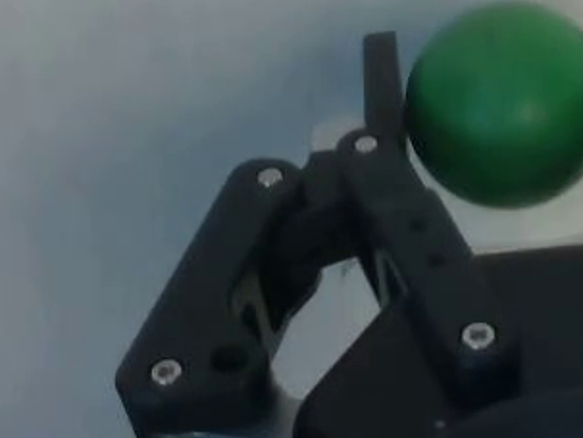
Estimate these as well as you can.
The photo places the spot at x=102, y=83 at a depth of 31.1 centimetres.
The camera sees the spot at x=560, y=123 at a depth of 20.4 centimetres.
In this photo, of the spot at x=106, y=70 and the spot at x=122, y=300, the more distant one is the spot at x=122, y=300.
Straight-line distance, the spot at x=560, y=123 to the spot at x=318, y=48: 10.7 centimetres.
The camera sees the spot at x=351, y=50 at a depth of 29.8 centimetres.
